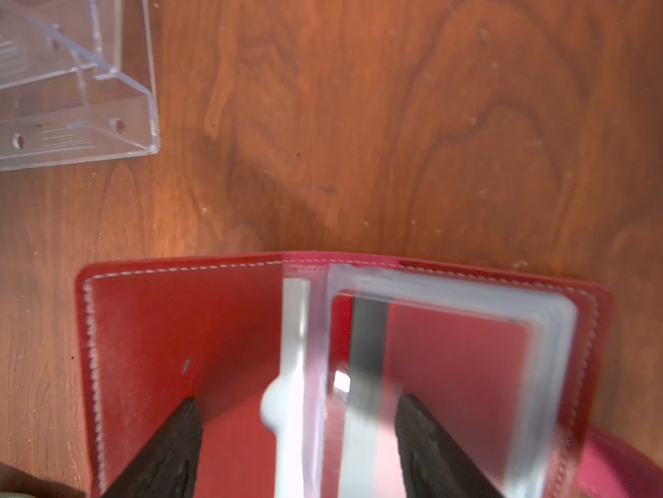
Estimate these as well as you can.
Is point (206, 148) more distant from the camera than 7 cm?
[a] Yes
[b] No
a
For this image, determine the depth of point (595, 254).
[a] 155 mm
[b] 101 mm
b
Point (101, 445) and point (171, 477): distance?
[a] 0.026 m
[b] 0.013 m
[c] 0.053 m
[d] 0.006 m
a
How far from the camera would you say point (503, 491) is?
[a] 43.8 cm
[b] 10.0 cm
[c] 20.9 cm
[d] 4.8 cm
b
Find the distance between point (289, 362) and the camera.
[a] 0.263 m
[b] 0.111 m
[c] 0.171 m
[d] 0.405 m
b
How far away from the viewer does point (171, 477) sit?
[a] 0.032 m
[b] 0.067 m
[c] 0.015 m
b
